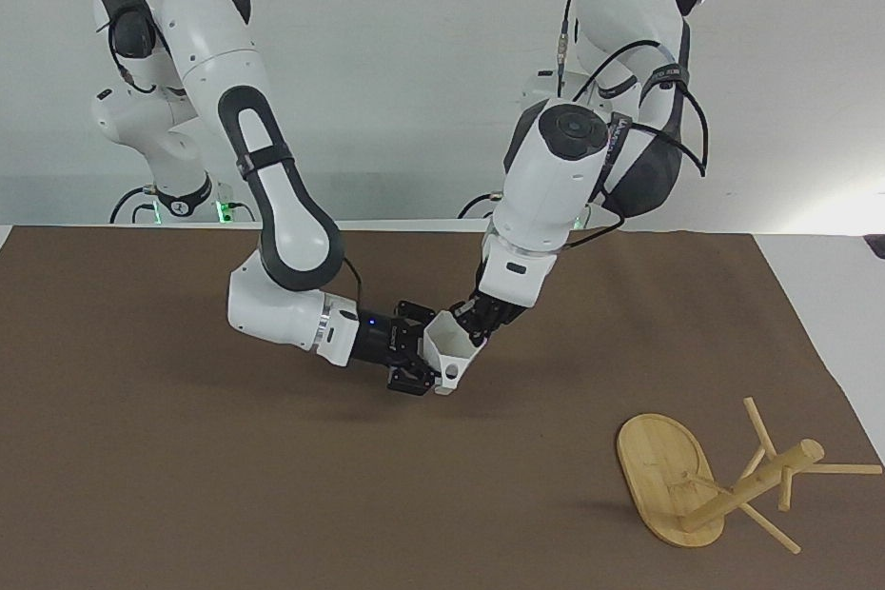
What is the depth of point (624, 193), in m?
0.63
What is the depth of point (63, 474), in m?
0.92
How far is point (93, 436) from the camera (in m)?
0.95
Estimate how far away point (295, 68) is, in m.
1.59
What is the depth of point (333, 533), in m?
0.87
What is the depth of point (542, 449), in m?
0.96
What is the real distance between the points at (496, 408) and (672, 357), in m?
0.35
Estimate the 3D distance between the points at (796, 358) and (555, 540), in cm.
60.4
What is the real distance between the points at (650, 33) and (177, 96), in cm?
79.3
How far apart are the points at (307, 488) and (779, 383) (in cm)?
85.3
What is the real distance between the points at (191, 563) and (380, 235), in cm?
73.3
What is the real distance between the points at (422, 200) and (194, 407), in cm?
127.0
